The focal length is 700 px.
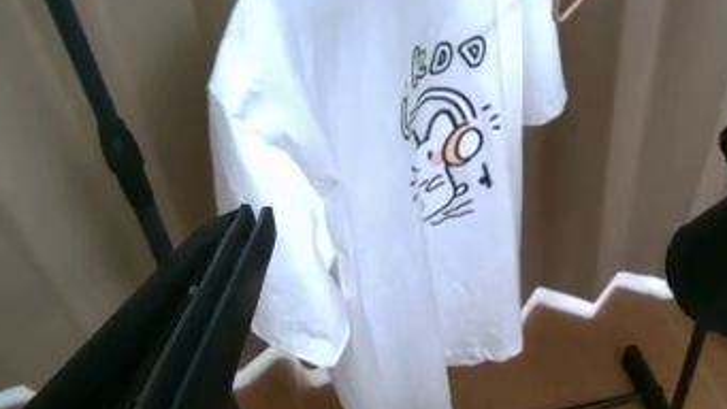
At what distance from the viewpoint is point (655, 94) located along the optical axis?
1252mm

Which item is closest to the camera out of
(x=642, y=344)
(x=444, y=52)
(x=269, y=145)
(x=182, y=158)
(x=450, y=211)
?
(x=269, y=145)

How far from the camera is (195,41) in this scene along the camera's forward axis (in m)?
1.05

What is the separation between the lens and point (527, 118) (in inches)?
35.96

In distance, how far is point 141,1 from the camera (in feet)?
3.30

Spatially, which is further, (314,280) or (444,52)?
(444,52)

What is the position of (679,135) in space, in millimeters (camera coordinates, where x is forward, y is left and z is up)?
(1283, -603, 136)

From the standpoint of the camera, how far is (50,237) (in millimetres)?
1262

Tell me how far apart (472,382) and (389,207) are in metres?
0.84

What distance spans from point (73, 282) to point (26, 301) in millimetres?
95

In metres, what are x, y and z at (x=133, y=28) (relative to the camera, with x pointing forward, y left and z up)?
(1.029, 0.308, 0.238)

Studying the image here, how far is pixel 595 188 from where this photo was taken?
4.319 ft

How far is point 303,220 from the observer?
1.821 feet

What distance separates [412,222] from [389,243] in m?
0.04

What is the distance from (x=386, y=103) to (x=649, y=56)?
0.75m

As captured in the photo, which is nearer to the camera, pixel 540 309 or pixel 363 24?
pixel 363 24

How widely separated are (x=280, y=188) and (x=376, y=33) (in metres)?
0.17

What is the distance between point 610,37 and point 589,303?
2.105 feet

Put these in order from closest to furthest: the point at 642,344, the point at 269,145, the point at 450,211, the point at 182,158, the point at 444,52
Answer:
the point at 269,145 < the point at 444,52 < the point at 450,211 < the point at 182,158 < the point at 642,344

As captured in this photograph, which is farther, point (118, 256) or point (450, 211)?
point (118, 256)

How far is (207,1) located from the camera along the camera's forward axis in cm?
101.1

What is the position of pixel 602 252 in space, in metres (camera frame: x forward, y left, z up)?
(1.421, -0.501, -0.099)

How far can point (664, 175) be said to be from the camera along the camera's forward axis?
1.35 metres
